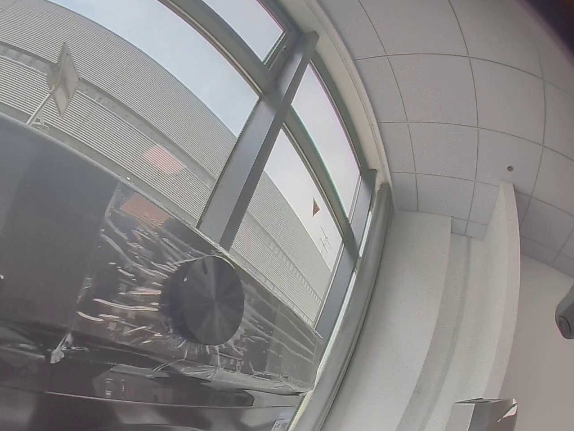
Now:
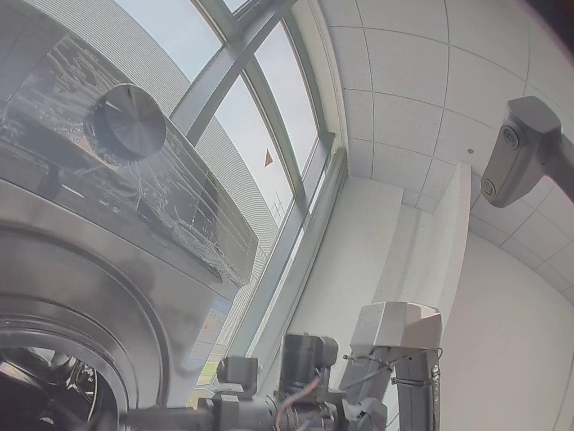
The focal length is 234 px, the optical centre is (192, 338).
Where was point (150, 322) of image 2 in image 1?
out of view
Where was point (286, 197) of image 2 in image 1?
[336, 242]
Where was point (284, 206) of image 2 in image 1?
[334, 252]
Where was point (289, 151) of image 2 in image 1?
[335, 196]
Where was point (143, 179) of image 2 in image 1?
[221, 353]
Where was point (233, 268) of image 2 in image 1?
[299, 384]
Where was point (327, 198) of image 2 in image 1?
[376, 238]
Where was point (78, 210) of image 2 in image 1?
[158, 400]
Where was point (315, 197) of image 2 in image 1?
[364, 239]
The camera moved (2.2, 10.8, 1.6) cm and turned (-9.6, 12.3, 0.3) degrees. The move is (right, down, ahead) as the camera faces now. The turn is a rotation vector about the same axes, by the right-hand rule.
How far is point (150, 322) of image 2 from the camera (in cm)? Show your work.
Match in image 1: out of view, so can't triangulate
Estimated depth ~ 25.9 cm
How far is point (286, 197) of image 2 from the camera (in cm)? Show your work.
Match in image 1: (336, 242)
Lens distortion: too large to triangulate
Estimated depth ~ 177.7 cm
